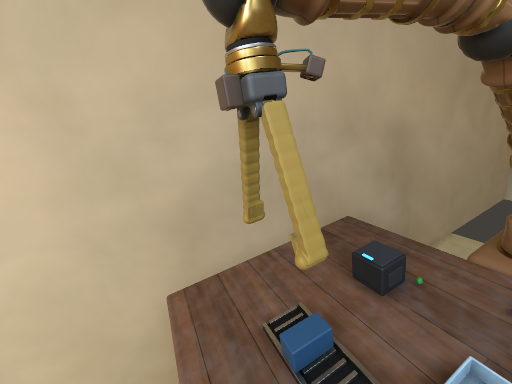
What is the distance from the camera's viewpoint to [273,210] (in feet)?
3.831

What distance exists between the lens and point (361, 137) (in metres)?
1.345

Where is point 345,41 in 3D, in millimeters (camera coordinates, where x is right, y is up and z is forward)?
(462, 776, 1148)

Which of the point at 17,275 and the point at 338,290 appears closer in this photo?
the point at 338,290

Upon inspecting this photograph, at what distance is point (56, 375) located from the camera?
0.870 meters

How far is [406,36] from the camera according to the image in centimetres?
133.7

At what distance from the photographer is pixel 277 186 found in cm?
114.7

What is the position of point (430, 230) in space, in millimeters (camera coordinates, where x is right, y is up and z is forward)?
(1547, -341, 1972)

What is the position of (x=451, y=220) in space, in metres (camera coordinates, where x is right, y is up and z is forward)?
(1.859, -0.271, 2.115)

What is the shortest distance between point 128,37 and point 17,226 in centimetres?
72.4

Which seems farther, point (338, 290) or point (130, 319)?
point (130, 319)

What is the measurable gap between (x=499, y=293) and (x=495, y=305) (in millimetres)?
50

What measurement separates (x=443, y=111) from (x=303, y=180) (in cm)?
204.9

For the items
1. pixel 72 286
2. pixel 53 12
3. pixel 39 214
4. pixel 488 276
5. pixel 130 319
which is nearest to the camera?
pixel 488 276

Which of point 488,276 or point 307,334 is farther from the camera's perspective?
point 488,276

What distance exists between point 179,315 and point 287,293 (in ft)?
1.053

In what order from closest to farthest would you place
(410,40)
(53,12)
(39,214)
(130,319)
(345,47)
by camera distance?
(53,12) < (39,214) < (130,319) < (345,47) < (410,40)

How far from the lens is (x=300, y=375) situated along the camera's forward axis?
43.0 centimetres

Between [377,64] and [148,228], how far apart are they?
1487mm

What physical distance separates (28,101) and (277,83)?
0.845m

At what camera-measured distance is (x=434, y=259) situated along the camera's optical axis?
69.2cm

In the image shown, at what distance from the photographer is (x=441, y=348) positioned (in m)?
0.453

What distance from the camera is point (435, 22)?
377mm
